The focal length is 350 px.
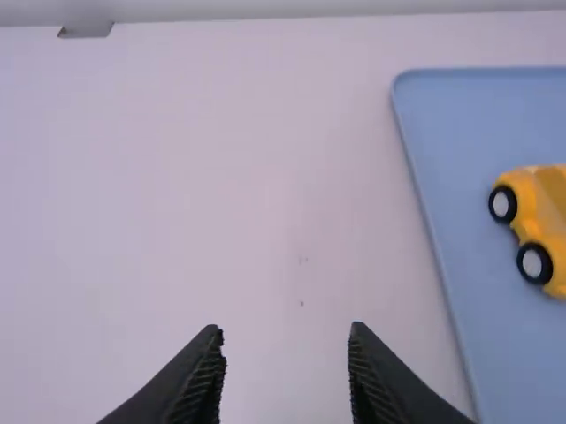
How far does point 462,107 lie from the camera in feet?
1.10

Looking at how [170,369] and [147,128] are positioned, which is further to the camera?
[147,128]

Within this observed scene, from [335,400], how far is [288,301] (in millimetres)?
66

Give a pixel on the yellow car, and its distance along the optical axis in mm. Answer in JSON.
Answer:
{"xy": [537, 221], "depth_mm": 235}

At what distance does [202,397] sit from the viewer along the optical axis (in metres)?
0.07

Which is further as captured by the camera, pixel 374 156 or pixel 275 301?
pixel 374 156

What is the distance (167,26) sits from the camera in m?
0.44

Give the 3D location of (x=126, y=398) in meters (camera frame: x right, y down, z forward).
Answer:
(-0.093, 0.108, 0.203)

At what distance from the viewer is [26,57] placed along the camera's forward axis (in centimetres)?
40.5

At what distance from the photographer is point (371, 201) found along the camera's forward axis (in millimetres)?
278

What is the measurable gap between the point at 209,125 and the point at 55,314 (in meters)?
0.20

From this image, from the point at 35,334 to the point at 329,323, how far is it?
192 mm

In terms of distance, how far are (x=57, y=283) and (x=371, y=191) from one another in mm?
246

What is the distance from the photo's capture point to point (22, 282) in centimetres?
24.5

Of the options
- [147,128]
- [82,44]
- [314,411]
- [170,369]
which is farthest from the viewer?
[82,44]

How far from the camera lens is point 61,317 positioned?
23.0 cm

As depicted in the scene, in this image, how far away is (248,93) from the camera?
358 mm

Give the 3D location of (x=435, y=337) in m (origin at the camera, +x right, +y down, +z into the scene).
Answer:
(0.096, 0.077, 0.219)
